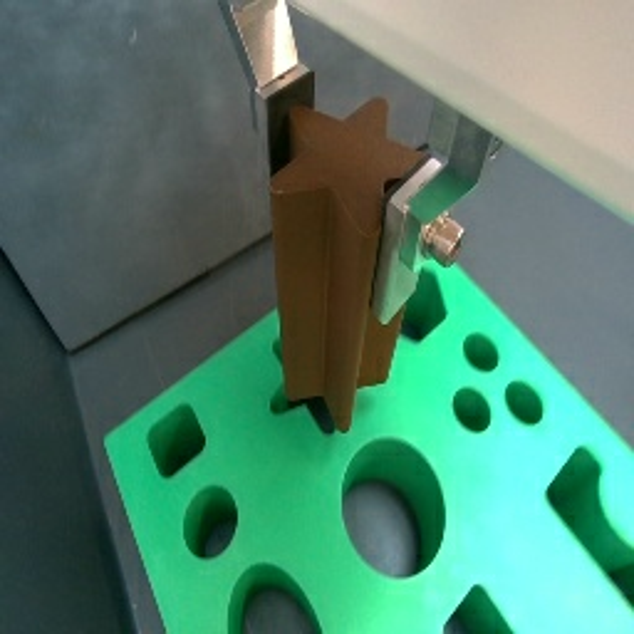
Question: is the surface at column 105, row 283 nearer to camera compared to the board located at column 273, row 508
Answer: No

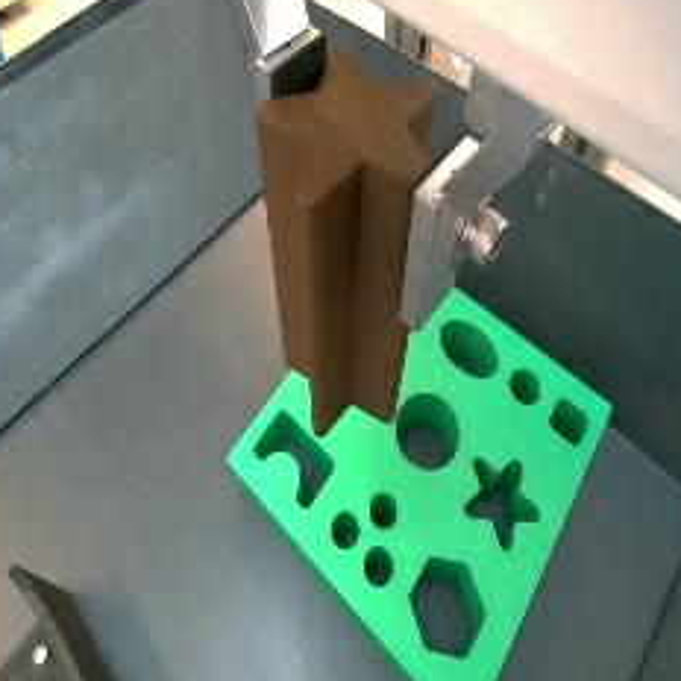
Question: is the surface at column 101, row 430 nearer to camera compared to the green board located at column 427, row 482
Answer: No

